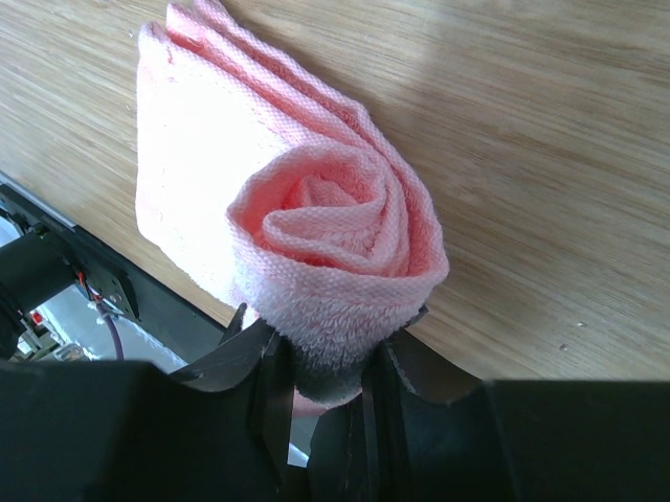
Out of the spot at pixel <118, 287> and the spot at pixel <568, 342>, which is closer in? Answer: The spot at pixel <568, 342>.
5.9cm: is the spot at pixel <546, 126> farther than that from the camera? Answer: Yes.
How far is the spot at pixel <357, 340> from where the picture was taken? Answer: 10.5cm.
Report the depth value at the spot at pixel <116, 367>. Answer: 3.5cm.
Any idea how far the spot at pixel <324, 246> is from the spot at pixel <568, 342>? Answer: 9.0cm.
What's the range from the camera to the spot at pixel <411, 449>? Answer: 5.8cm.
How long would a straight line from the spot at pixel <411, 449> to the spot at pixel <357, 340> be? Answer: 4.8cm.
